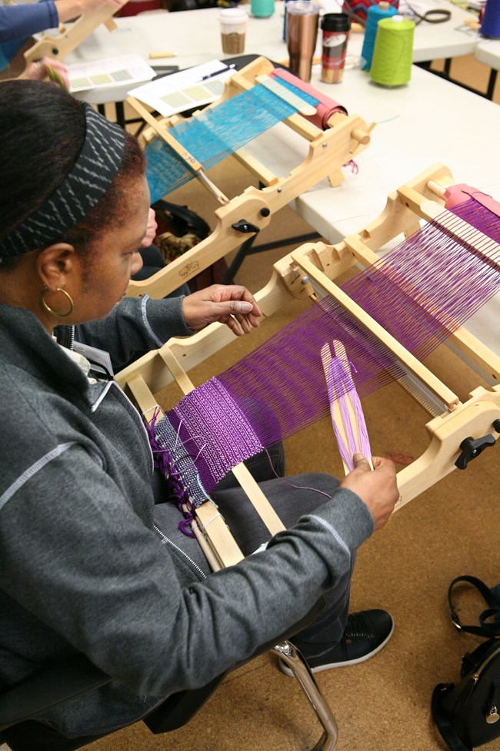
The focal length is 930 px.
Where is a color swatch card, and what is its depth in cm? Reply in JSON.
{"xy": [185, 88], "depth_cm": 229.4}
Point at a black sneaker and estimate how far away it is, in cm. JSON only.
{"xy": [353, 642], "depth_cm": 190.8}
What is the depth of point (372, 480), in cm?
142.9
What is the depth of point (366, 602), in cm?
199.9
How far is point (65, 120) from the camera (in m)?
1.23
